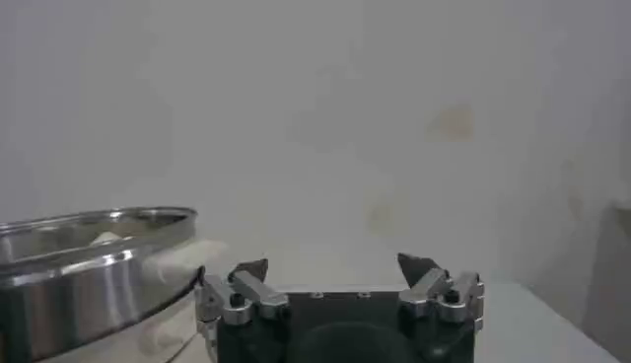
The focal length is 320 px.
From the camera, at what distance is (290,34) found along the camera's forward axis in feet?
2.06

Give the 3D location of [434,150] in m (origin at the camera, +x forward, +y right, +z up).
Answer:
(0.633, 0.229, 0.070)

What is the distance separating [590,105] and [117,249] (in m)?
0.78

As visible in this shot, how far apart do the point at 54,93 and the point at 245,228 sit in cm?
51.1

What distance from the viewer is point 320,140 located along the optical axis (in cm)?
65.0

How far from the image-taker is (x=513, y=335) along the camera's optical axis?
0.46 metres

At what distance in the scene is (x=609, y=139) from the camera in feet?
1.98

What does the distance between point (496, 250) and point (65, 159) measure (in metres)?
0.94

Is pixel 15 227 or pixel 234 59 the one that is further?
pixel 234 59

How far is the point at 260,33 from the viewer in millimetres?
634

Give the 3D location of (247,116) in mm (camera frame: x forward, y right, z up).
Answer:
(657, -143, 141)

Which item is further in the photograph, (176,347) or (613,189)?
(613,189)

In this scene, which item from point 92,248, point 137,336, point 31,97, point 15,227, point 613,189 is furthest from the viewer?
point 31,97

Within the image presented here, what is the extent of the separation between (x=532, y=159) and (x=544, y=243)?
170 mm

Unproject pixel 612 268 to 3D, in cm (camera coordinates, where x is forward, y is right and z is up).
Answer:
(63.0, 58.5, -16.4)

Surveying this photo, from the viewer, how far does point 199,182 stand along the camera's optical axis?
68.4 centimetres

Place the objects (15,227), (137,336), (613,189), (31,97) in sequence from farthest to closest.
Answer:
(31,97)
(613,189)
(15,227)
(137,336)

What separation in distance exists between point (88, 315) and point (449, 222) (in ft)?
1.96

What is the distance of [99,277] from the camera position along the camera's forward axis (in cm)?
24.8

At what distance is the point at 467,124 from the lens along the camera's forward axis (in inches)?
24.47

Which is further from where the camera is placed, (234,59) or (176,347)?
(234,59)

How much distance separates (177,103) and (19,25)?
0.39 m

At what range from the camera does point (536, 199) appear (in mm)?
628
